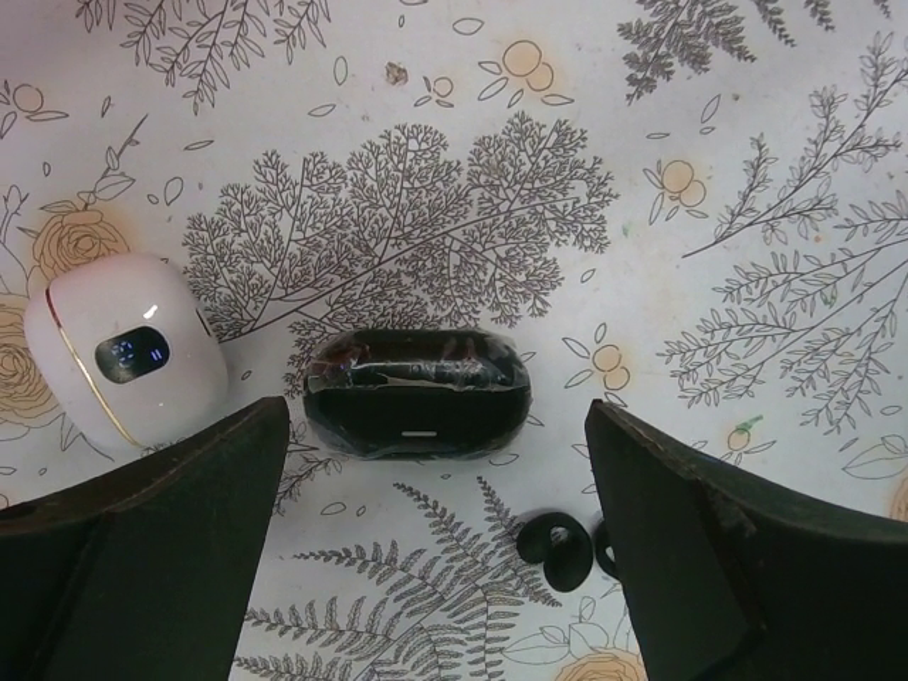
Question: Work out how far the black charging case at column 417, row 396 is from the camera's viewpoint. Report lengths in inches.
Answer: 6.1 in.

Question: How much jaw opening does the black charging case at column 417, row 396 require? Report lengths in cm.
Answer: 3.7 cm.

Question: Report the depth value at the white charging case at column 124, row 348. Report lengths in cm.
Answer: 14.7 cm.

